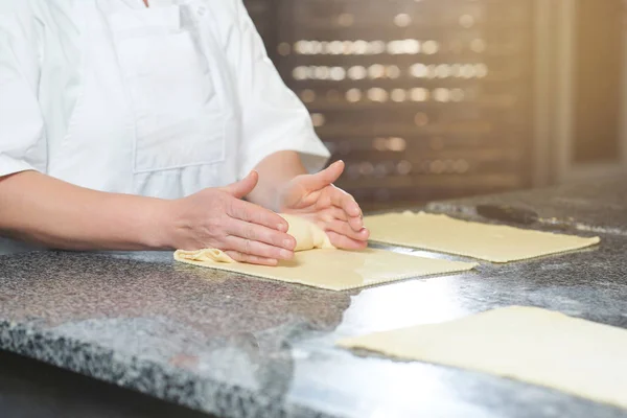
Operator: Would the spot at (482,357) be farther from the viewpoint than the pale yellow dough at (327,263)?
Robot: no
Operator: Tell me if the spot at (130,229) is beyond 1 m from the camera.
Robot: yes
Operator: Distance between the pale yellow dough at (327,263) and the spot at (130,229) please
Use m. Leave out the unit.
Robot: 0.29
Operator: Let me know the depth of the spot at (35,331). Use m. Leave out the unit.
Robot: 1.65
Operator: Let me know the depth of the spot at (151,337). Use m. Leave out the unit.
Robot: 1.62
